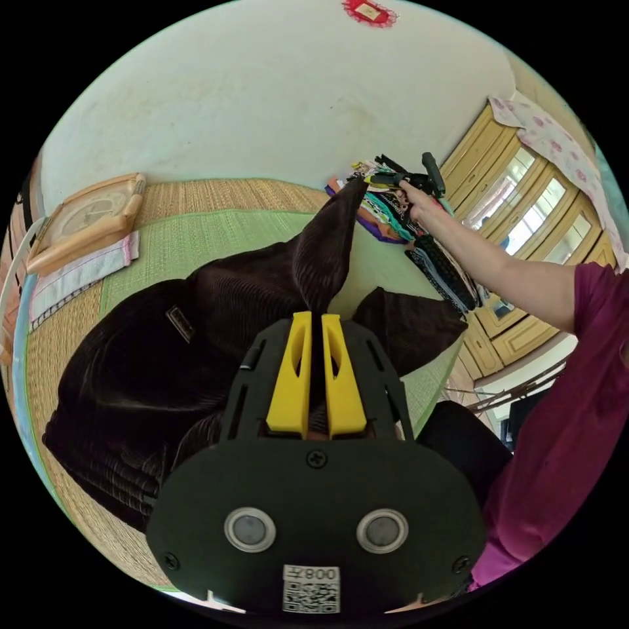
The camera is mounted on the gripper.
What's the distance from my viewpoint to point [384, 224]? 72.6 cm
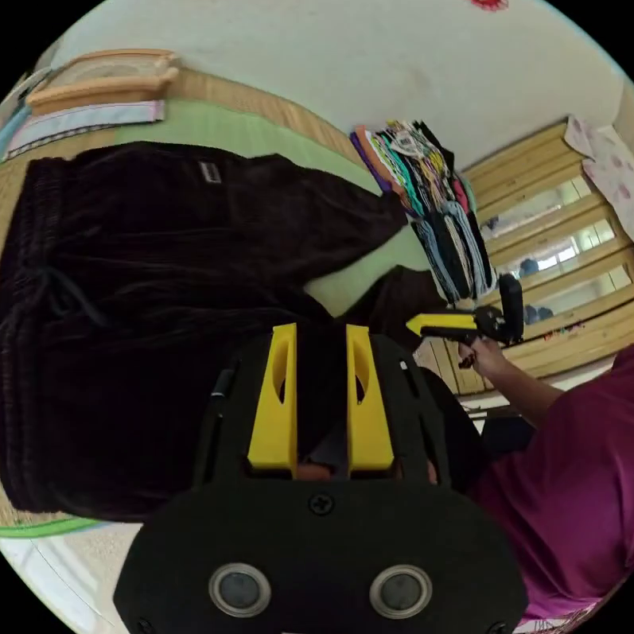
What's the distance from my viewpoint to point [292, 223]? 38.9 cm
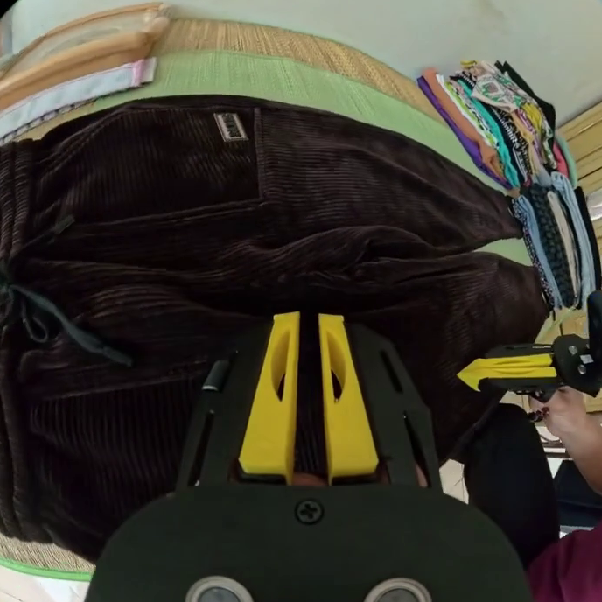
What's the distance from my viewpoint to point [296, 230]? 22.7 cm
